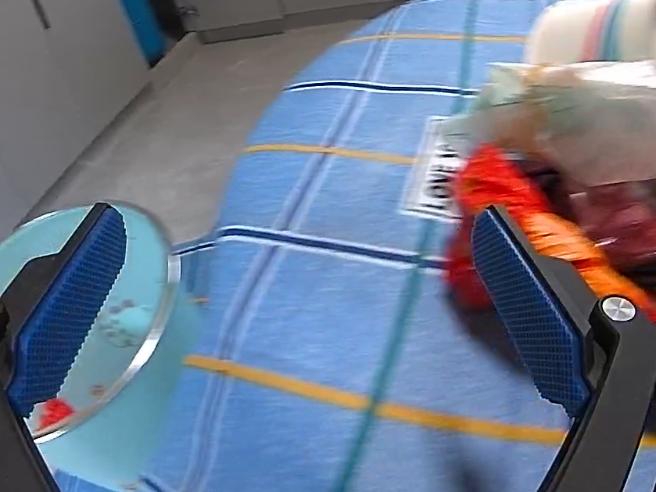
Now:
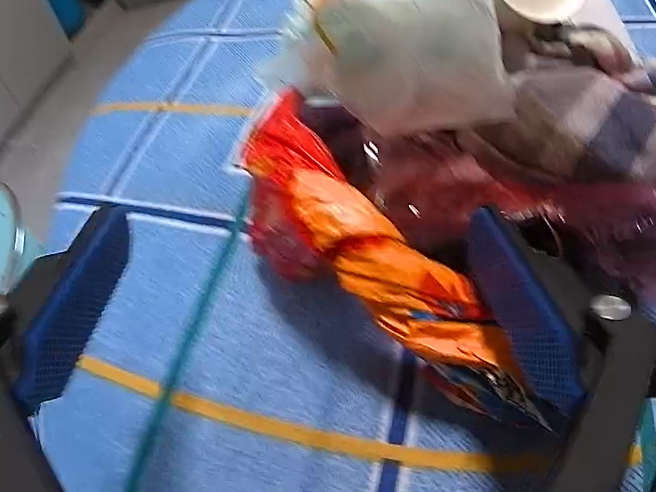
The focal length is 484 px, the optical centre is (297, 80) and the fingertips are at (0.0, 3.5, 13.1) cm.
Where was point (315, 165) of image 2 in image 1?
[541, 206]
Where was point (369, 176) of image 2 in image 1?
[573, 216]
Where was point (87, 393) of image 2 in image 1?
[288, 410]
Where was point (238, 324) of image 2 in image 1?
[433, 343]
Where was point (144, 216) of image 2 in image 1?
[327, 250]
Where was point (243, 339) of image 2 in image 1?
[440, 356]
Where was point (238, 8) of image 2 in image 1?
[383, 62]
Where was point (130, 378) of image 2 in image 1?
[334, 393]
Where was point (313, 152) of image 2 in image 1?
[536, 196]
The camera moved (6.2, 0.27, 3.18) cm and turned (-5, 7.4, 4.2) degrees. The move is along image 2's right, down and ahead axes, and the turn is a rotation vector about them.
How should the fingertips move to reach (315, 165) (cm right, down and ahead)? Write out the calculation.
Same point in image 1: (541, 206)
Lens distortion: too large to triangulate
Depth ~ 13.7 cm
Right of the camera = (x - centre x) * depth / focal length = (315 - 297) * 13.7 / 484 = 0.5 cm
Down from the camera = (y - centre y) * depth / focal length = (165 - 80) * 13.7 / 484 = 2.4 cm
Offset = (right, down, depth) - fingertips = (0.5, 2.4, 13.7) - (0.0, 3.5, 13.1) = (0.5, -1.1, 0.6) cm
Is that point where the fingertips would close? maybe
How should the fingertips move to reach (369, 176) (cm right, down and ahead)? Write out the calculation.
Same point in image 1: (573, 216)
Lens distortion: too large to triangulate
Depth ~ 13.9 cm
Right of the camera = (x - centre x) * depth / focal length = (369 - 297) * 13.9 / 484 = 2.1 cm
Down from the camera = (y - centre y) * depth / focal length = (176 - 80) * 13.9 / 484 = 2.8 cm
Offset = (right, down, depth) - fingertips = (2.1, 2.8, 13.9) - (0.0, 3.5, 13.1) = (2.1, -0.7, 0.8) cm
Is that point where the fingertips would close? maybe
